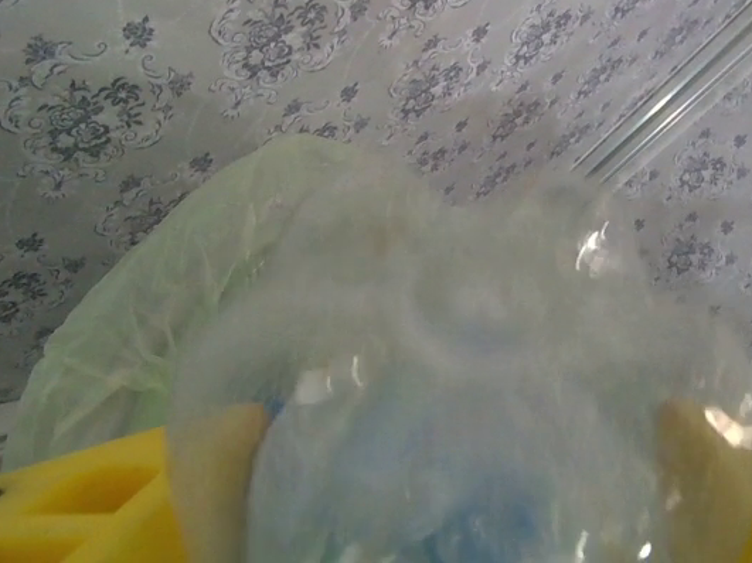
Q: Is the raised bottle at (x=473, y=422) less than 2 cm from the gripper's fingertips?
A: No
